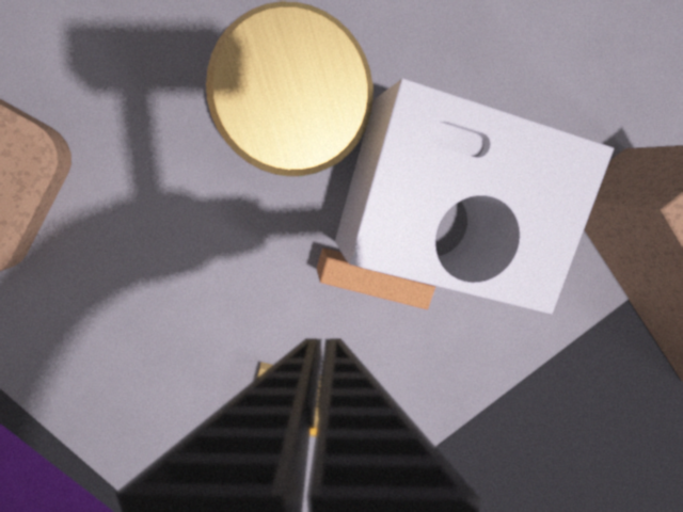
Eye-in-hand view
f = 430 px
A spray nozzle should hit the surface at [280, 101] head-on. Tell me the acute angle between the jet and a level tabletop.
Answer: 90 degrees
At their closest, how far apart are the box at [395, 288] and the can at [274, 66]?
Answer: 46 millimetres
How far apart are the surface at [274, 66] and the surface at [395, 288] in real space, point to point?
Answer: 134 millimetres
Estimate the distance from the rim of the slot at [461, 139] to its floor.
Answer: 7 millimetres
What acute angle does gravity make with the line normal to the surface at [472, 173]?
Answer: 0 degrees
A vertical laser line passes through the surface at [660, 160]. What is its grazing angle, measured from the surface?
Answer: 0 degrees
